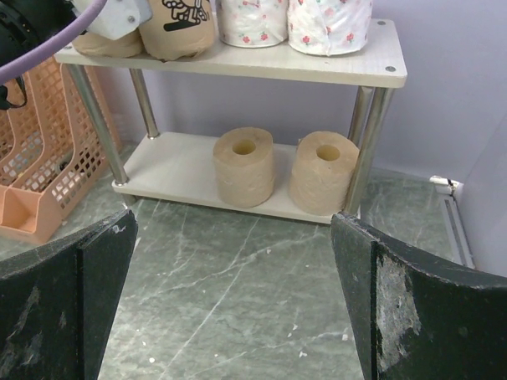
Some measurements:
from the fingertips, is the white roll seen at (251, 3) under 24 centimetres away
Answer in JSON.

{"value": false}

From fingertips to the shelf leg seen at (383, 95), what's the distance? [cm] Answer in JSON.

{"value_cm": 34.9}

